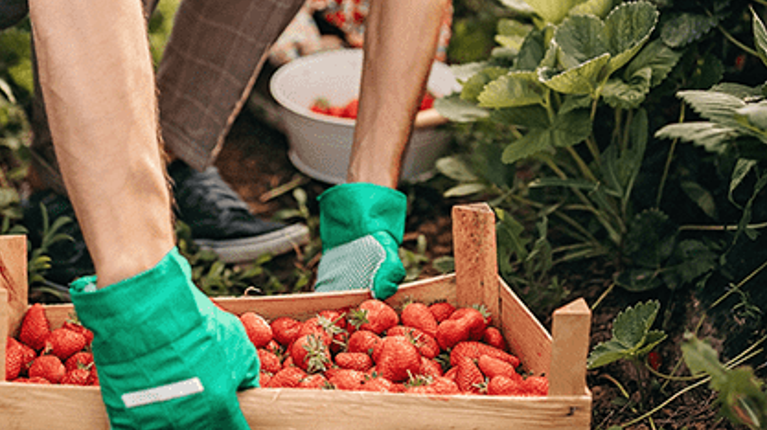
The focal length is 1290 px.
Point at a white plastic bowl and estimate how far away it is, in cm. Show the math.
Location: (337, 133)
Opposite edges: (269, 92), (451, 138)
Size in the image = √((451 - 269)² + (138 - 92)²) = 188 px
Physical size ≈ 23.8 cm
Distance = focal length × physical size / size in the image = 1290 × 23.8 / 188 = 163.3 cm
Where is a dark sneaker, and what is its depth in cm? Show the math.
Location: (227, 217)
Opposite edges: (168, 169), (287, 250)
Size in the image = √((287 - 168)² + (250 - 169)²) = 144 px
Physical size ≈ 16.7 cm
Distance = focal length × physical size / size in the image = 1290 × 16.7 / 144 = 149.6 cm
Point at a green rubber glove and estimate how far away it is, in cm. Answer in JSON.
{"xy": [171, 388], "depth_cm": 97.3}
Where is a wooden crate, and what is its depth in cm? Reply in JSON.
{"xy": [293, 419], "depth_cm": 100.5}
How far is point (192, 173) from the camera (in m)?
1.520
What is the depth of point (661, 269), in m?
1.244
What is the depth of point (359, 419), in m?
1.003
